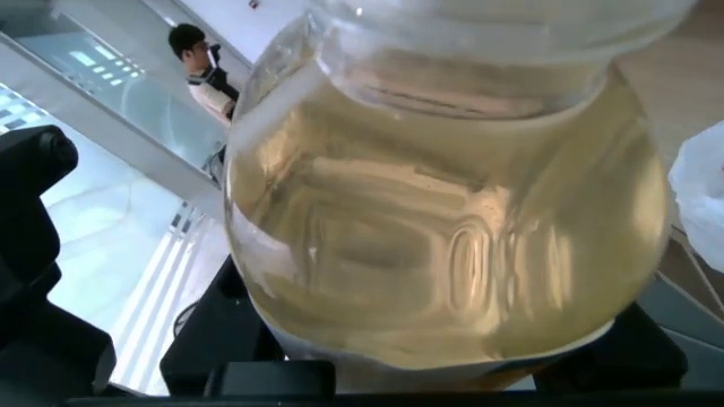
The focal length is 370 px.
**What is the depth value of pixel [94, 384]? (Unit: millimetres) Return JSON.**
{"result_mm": 205}

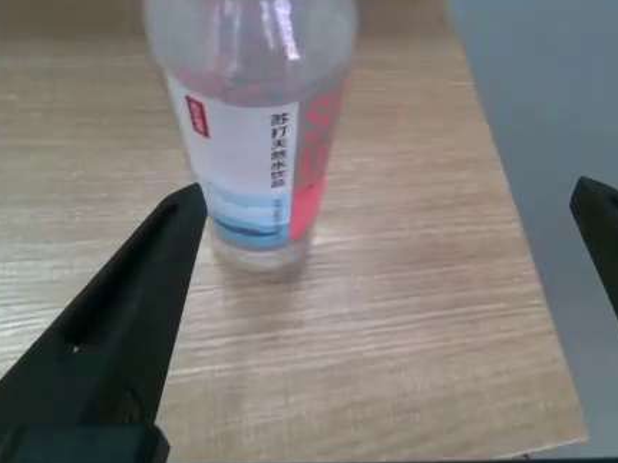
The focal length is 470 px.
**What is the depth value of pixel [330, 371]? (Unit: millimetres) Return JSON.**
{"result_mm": 257}

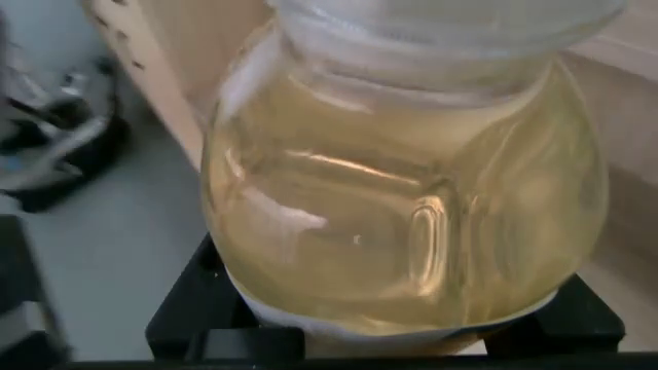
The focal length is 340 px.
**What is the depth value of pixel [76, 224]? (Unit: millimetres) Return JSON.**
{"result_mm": 1424}

